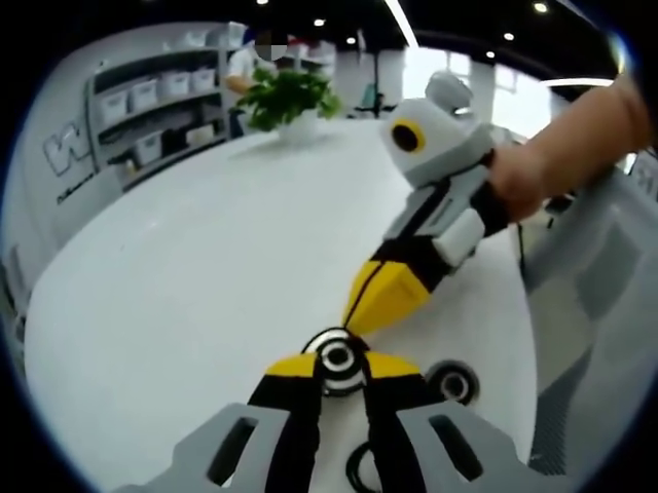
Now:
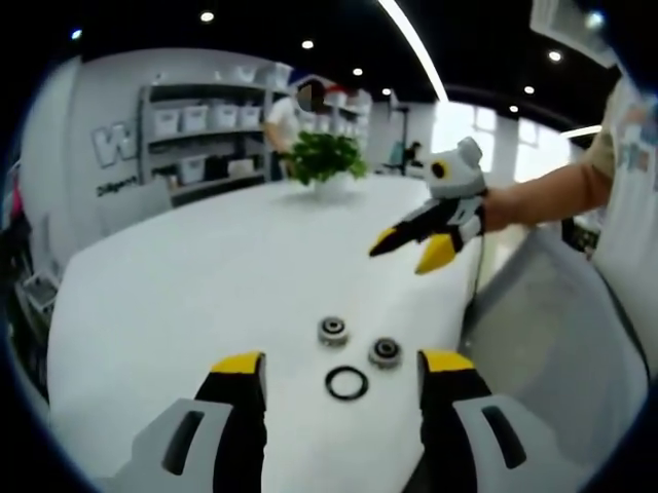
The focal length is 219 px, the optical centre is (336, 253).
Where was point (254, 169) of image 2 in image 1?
[214, 134]
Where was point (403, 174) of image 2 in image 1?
[377, 117]
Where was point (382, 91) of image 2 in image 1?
[347, 41]
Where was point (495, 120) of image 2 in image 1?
[469, 65]
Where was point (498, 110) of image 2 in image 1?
[472, 55]
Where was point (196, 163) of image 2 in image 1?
[152, 141]
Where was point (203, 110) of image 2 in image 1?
[152, 84]
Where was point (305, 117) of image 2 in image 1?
[265, 67]
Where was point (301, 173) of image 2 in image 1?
[261, 120]
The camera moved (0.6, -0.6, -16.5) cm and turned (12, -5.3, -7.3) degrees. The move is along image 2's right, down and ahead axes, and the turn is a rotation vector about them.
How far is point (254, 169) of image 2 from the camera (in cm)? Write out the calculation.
Match in image 1: (214, 134)
Lens distortion: too large to triangulate
Depth ≈ 241.1 cm
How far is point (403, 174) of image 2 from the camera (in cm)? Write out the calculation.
Match in image 1: (377, 117)
Lens distortion: too large to triangulate
Depth ≈ 212.0 cm
